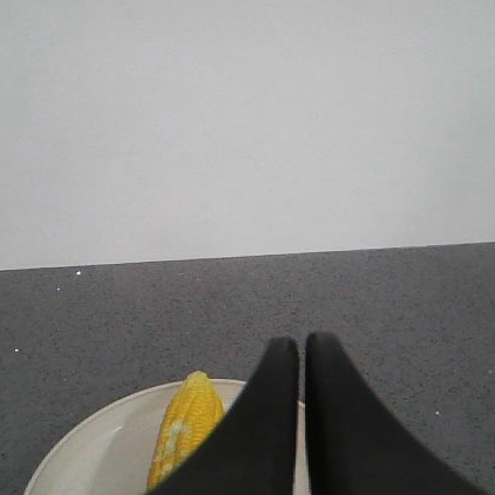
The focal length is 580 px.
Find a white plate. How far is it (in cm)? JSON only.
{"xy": [92, 475], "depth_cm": 37.0}
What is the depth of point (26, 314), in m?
0.557
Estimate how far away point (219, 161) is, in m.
0.643
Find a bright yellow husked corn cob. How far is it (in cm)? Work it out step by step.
Location: (192, 414)
Edges: (147, 483), (212, 385)
Size in the image = √((212 - 147)² + (483 - 385)²) = 118 px
Actual size ≈ 7.5 cm
Distance from the camera = focal length · actual size / size in the image = 580 · 7.5 / 118 = 36.9 cm
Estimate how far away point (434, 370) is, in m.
0.499
